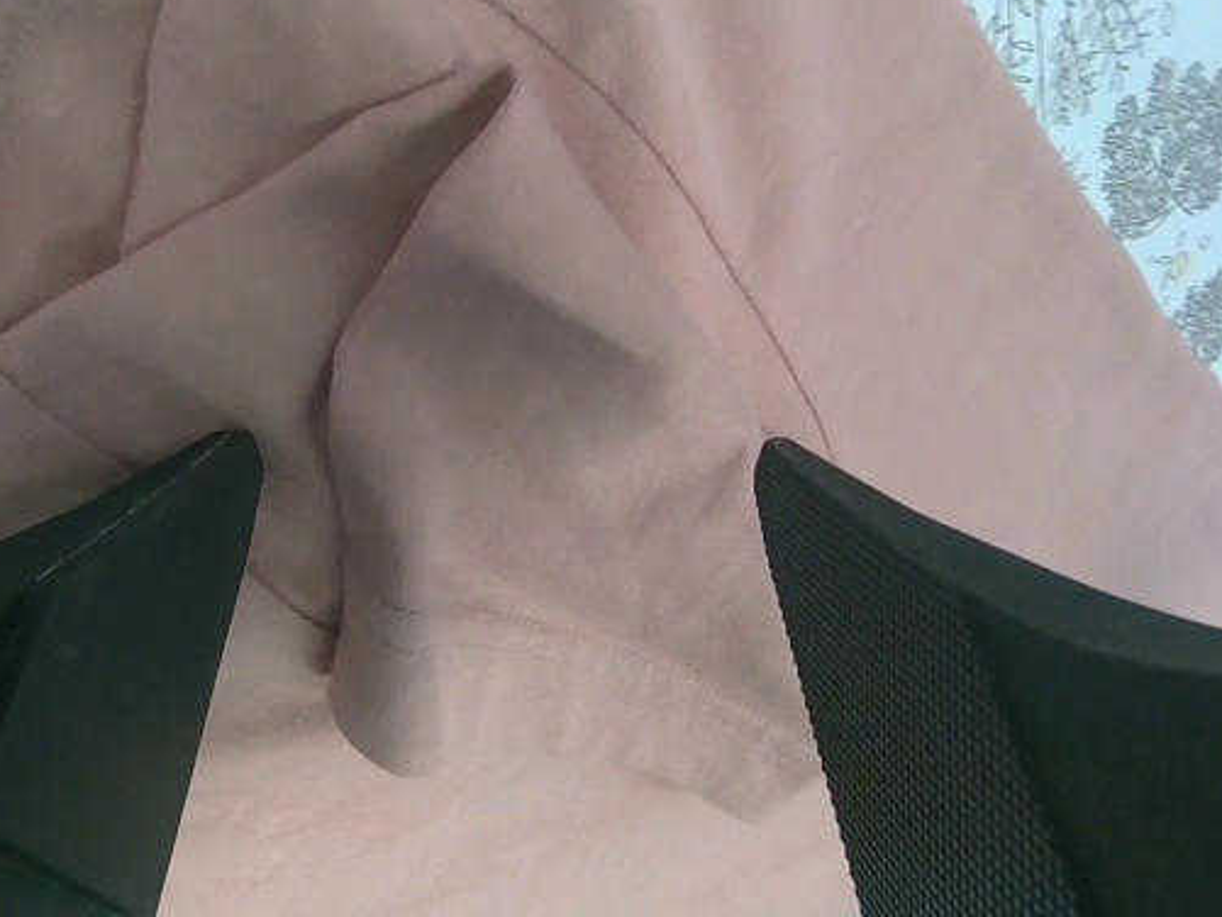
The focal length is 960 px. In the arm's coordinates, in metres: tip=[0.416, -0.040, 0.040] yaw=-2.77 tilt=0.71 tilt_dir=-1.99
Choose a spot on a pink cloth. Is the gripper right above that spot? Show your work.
Pink cloth: at (513, 130)
Where the gripper would land: (462, 425)
Error right in the image ≈ 0.007 m
Error up in the image ≈ 0.049 m
Image right, in the arm's axes = (cos(yaw), sin(yaw)) = (cos(-2.77), sin(-2.77)) = (-0.932, -0.363)
Image up, in the arm's axes = (-sin(yaw), cos(yaw)) = (0.363, -0.932)
Move = error right × image right + error up × image up = 0.007 × (-0.932, -0.363) + 0.049 × (0.363, -0.932) = (0.011, -0.048) m
Target = tip + move = (0.416, -0.040) + (0.011, -0.048) = (0.427, -0.088) m
Length of the move = √(0.011² + (-0.048)²) = 0.049 m
Lined up (within 0.02 m)? 0.049 ≥ 0.02, so no
